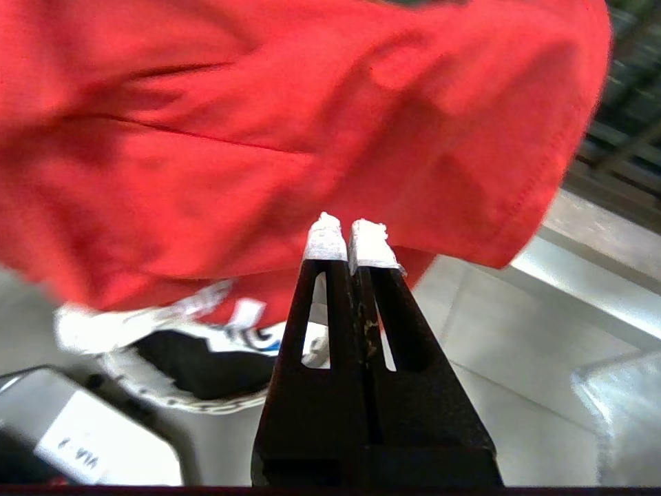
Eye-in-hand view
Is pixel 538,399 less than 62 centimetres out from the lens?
Nope.
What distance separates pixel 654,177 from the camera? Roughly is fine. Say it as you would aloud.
Seventy-two centimetres.
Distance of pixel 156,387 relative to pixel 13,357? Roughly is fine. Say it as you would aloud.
Forty-seven centimetres.
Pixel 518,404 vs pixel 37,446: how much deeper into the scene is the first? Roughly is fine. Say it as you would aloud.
Twenty-eight centimetres.
